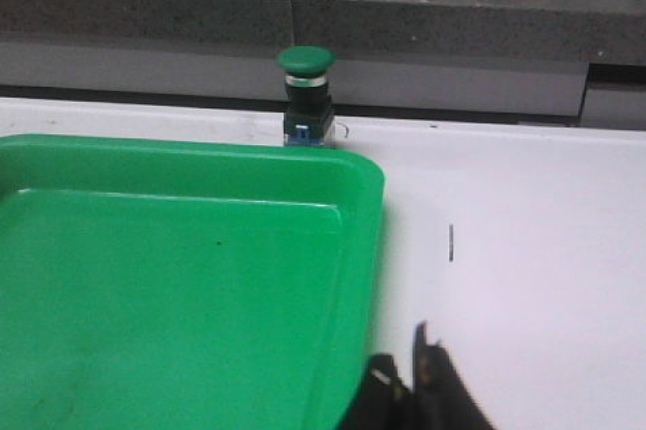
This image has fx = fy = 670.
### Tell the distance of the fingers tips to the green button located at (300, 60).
The distance from the fingertips to the green button located at (300, 60) is 35.4 centimeters.

